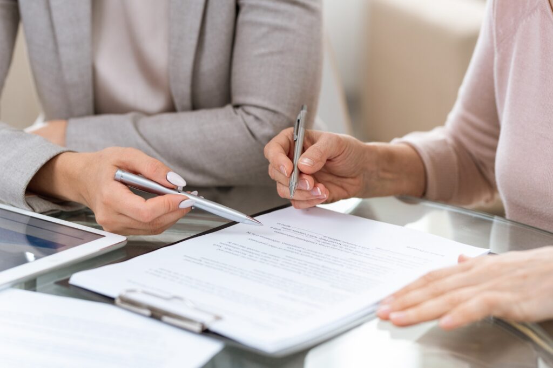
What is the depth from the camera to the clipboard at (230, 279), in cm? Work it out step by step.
Edges: (69, 281), (378, 223)
Physical span parallel to the image plane ≈ 26.1 cm
Apparent span = √((378 − 69)² + (281 − 223)²) = 314 px
Focal length ≈ 1440 px
Depth = focal length × physical span ÷ apparent span = 1440 × 26.1 ÷ 314 = 119.7 cm
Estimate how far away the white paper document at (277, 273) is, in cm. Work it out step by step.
Edges: (70, 283), (485, 252)
Physical span parallel to the image plane ≈ 36.5 cm
Apparent span = √((485 − 70)² + (283 − 252)²) = 416 px
Depth = focal length × physical span ÷ apparent span = 1440 × 36.5 ÷ 416 = 126.3 cm
